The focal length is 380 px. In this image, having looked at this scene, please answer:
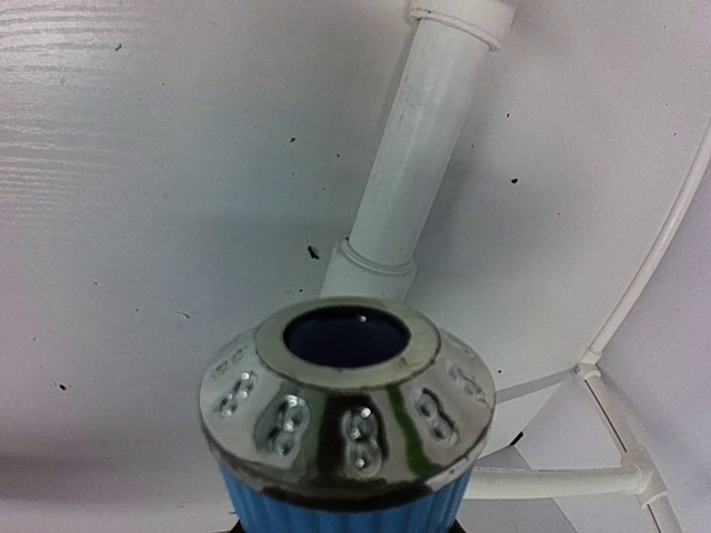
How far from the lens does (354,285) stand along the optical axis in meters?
0.146

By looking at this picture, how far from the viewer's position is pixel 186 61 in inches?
3.83

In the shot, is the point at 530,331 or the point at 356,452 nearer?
the point at 356,452

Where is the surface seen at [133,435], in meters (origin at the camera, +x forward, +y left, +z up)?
(0.177, 0.119, -0.094)

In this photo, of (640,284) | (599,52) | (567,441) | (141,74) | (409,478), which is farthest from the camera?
(567,441)

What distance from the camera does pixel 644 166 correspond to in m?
0.240

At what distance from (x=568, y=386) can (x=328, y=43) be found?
0.534 meters

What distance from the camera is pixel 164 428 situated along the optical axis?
18.4 cm

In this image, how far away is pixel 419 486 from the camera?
0.063 metres

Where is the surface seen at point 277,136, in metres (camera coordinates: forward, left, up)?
(0.124, 0.024, 0.045)

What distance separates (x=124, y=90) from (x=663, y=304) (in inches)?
21.40

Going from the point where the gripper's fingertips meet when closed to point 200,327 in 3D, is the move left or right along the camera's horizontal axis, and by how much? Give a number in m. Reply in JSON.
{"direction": "left", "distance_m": 0.066}

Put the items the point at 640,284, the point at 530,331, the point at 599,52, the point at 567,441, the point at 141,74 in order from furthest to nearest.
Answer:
the point at 567,441, the point at 640,284, the point at 530,331, the point at 599,52, the point at 141,74

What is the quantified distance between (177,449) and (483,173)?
0.231 meters

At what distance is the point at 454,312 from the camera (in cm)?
22.8

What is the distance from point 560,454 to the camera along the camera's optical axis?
1.565 ft

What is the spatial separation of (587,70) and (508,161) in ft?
0.247

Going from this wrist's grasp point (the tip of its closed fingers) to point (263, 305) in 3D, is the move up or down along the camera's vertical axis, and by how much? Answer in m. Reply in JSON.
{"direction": "up", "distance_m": 0.034}

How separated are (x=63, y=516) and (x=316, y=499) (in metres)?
0.304

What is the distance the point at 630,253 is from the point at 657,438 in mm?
261

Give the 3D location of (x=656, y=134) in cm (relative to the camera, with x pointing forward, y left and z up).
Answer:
(22.4, -24.7, 10.6)

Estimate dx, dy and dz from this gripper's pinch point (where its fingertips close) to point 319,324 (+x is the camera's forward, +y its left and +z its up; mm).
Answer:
(18, 10, 34)

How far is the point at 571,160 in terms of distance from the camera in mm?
195

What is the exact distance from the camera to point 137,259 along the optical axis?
4.99 inches

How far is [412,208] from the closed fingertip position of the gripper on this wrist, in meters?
0.085

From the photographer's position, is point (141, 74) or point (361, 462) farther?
point (141, 74)

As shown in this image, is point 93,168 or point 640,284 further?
point 640,284
